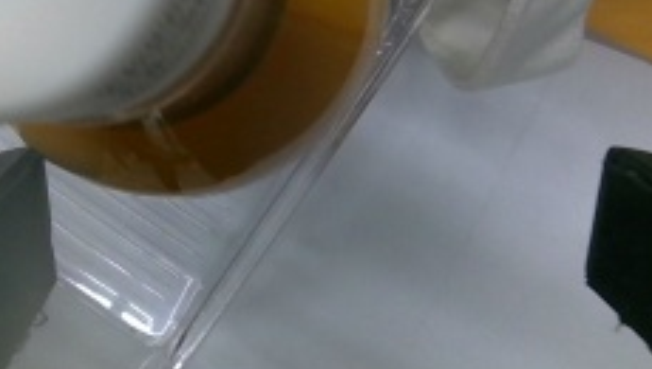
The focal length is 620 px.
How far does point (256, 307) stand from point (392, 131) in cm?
7.9

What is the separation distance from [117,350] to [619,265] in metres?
0.18

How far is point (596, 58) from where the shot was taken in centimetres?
20.6

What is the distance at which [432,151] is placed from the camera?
8.35 inches

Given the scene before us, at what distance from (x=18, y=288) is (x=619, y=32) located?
185mm

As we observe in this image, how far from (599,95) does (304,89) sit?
0.16 m

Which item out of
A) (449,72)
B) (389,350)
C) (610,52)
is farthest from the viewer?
(389,350)

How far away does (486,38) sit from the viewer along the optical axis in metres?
0.17

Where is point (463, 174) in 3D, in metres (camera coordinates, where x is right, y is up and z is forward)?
(0.046, 0.004, 0.214)

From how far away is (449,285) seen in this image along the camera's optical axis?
0.22 m

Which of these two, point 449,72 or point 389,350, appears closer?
point 449,72

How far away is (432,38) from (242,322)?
122 mm

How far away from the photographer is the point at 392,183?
0.703 ft

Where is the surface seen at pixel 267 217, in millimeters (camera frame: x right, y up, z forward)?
(-21, -11, 217)

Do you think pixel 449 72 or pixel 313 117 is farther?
pixel 449 72

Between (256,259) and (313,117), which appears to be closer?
(313,117)

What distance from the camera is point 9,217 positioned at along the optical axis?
78mm

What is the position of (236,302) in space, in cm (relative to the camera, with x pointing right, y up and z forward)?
(-3.3, -4.2, 22.4)

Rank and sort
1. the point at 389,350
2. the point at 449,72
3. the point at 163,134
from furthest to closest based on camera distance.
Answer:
the point at 389,350 → the point at 449,72 → the point at 163,134

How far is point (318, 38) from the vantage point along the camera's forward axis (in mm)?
81

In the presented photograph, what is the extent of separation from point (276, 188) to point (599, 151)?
0.353ft

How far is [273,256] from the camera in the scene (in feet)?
0.72

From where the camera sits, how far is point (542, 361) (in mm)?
227
